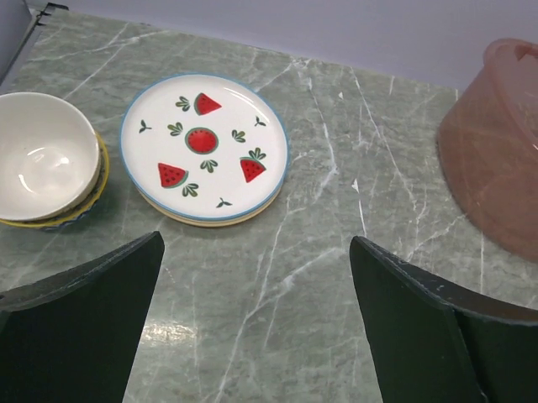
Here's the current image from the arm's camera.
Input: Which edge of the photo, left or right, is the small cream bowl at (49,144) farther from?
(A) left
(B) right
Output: (B) right
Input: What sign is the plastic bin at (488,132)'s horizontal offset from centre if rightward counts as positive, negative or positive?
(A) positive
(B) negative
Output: (A) positive
